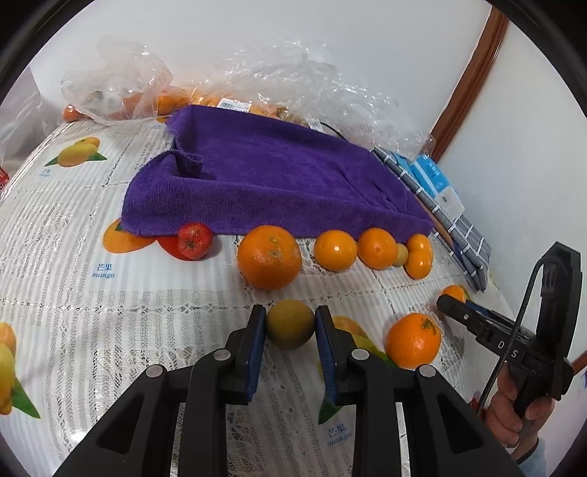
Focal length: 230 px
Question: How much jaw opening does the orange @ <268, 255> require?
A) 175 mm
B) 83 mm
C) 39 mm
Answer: C

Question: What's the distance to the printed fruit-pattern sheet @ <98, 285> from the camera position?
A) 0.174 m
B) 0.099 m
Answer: B

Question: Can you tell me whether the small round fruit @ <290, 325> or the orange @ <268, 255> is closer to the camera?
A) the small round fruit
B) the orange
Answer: A

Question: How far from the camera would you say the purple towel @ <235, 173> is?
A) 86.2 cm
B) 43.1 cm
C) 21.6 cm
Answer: C

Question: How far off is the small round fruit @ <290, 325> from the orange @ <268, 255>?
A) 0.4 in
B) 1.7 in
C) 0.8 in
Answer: B

